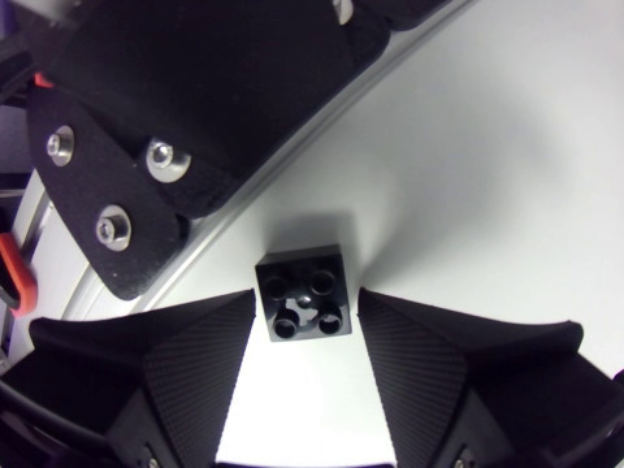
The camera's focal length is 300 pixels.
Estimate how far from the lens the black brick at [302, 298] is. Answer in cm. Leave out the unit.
11.9
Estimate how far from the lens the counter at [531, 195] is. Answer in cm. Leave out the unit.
11.3
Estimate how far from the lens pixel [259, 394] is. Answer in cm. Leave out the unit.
13.5
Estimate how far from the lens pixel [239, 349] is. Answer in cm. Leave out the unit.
10.9
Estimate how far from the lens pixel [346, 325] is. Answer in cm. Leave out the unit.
12.1
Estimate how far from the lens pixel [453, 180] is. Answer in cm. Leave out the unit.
11.4
